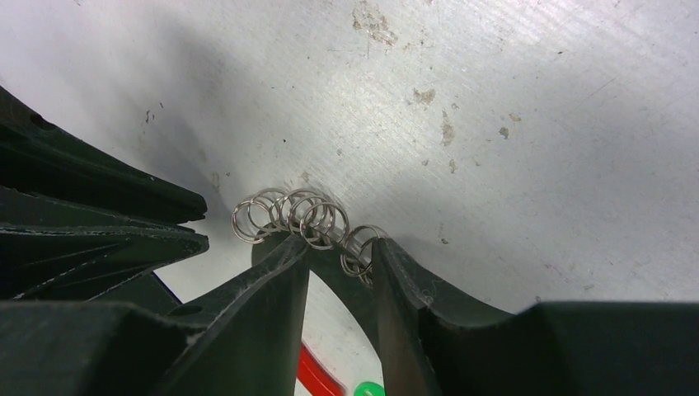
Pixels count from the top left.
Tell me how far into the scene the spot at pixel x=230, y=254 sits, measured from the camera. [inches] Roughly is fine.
9
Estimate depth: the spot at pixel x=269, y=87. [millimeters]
171
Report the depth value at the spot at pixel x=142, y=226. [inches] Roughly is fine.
6
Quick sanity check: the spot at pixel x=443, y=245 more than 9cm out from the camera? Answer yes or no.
yes
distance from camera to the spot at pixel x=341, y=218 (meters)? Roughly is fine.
0.17
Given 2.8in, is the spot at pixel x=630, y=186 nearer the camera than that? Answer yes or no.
no
